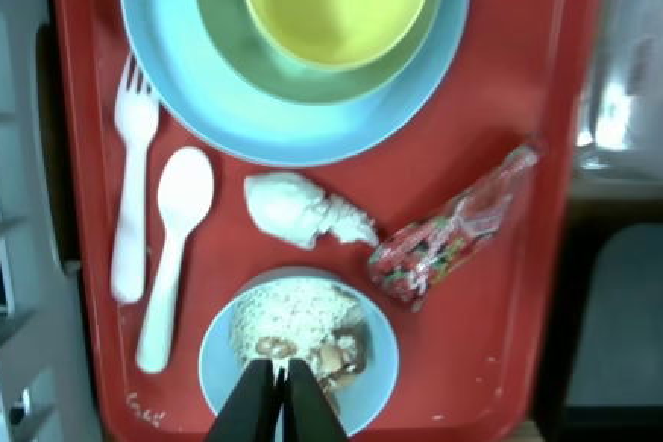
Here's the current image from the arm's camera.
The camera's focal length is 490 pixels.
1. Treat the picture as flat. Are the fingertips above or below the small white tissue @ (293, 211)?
below
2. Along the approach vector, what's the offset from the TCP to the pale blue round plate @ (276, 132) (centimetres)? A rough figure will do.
21 centimetres
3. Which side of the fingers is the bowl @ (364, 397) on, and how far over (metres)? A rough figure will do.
0.05 metres right
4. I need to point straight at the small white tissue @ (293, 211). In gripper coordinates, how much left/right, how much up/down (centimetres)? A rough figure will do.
1 centimetre right and 5 centimetres down
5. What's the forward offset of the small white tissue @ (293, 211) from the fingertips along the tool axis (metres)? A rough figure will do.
0.19 metres
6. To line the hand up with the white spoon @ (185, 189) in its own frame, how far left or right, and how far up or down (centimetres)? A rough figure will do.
6 centimetres left, 5 centimetres down
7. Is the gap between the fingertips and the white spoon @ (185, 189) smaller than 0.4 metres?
yes
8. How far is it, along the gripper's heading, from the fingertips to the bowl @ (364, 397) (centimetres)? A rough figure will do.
16 centimetres
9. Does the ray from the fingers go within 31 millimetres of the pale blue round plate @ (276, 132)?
yes
